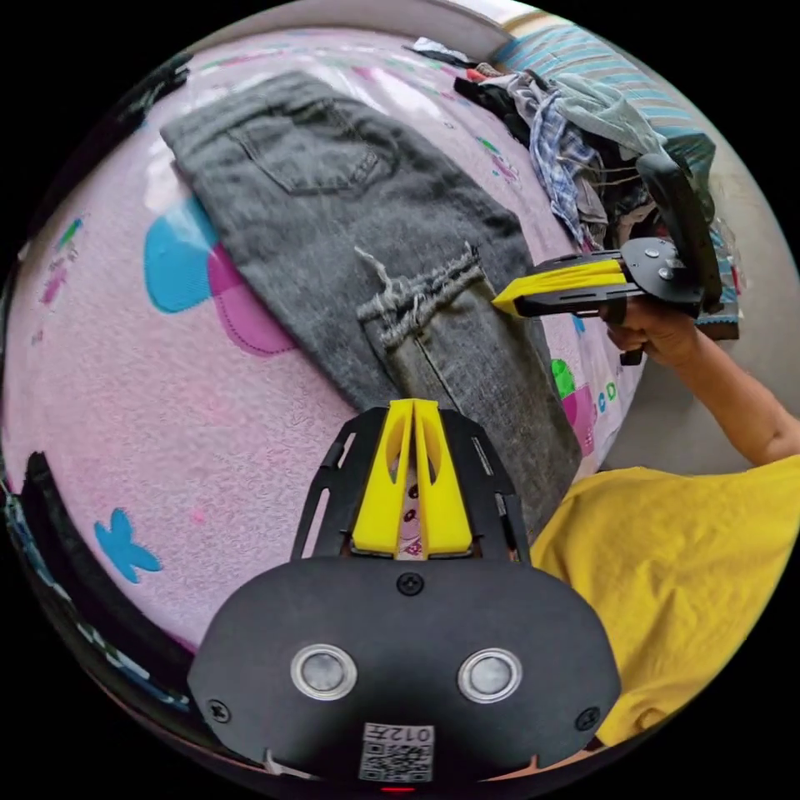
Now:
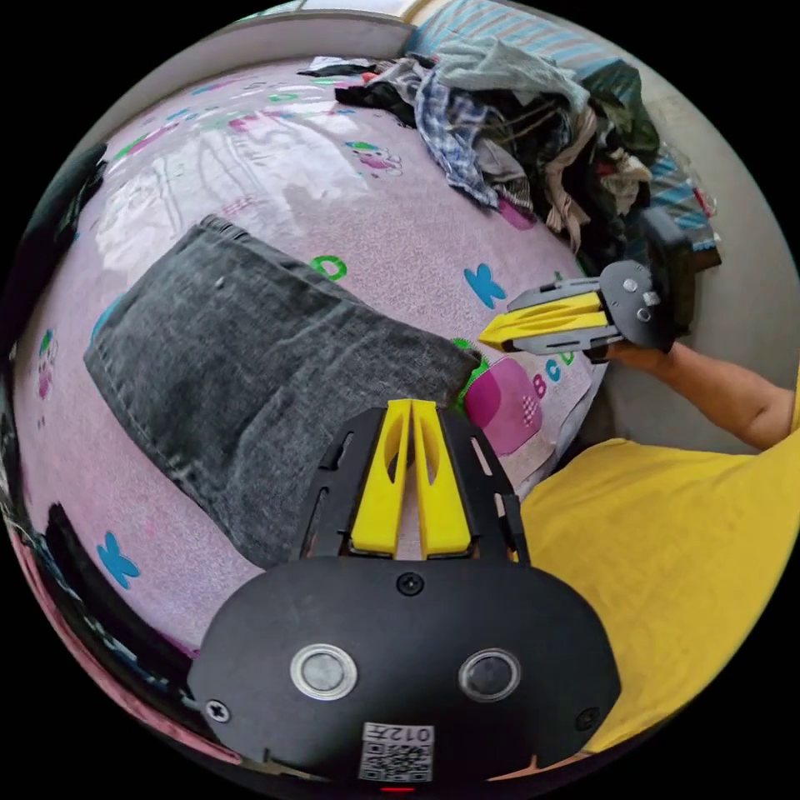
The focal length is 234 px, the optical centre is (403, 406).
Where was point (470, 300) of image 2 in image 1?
[566, 328]
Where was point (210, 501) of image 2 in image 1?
hidden
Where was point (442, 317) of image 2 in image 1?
[552, 339]
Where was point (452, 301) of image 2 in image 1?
[557, 325]
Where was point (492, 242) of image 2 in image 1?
hidden
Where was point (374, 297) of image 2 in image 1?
hidden
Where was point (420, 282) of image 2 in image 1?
hidden
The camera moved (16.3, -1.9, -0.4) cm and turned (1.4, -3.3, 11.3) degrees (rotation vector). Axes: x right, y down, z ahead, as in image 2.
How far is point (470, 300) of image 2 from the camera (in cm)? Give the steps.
In image 1: (566, 328)
Lens distortion: too large to triangulate
Depth ≈ 31.5 cm
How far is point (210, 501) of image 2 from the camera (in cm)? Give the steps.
In image 1: hidden, so can't triangulate
Depth ≈ 15.7 cm
